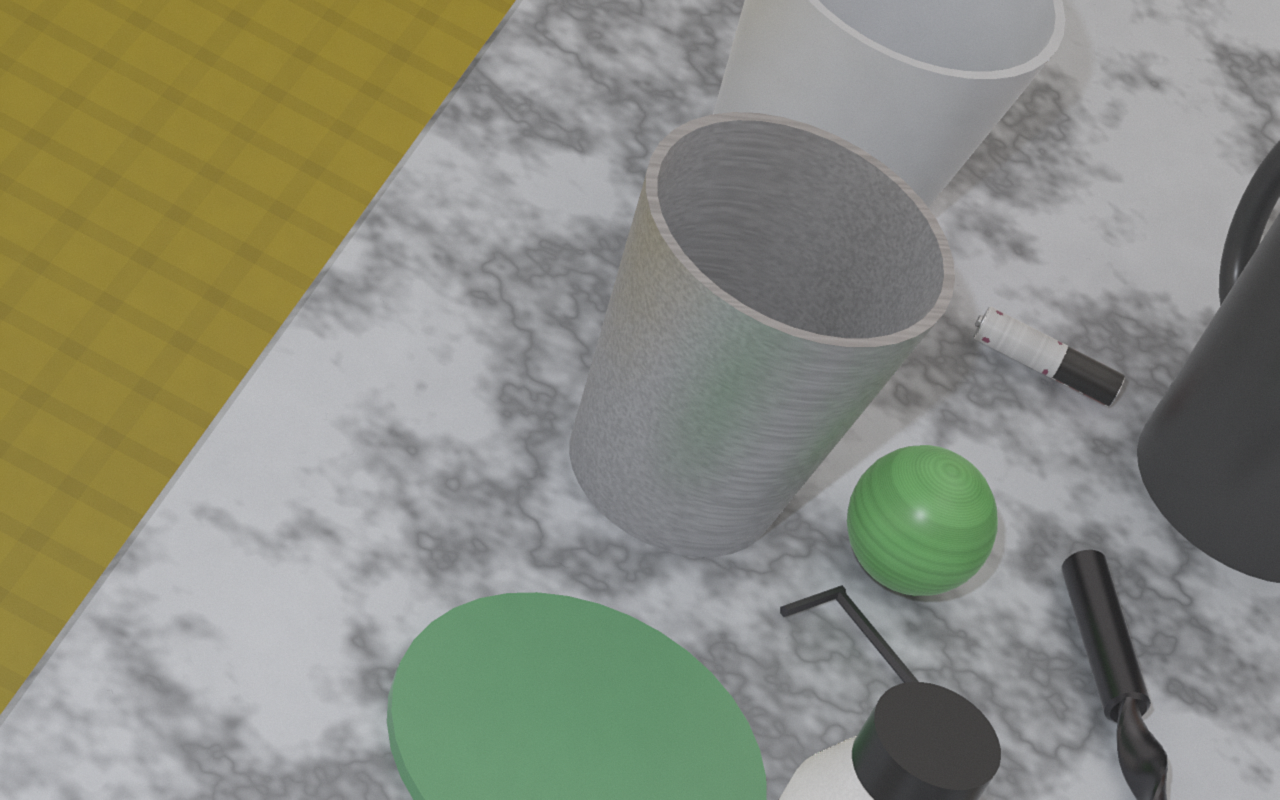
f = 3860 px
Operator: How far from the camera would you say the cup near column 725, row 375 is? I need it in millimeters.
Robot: 953
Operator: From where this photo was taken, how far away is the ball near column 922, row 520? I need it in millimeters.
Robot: 1000
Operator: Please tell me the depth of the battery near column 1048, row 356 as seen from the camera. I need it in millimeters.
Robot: 1106
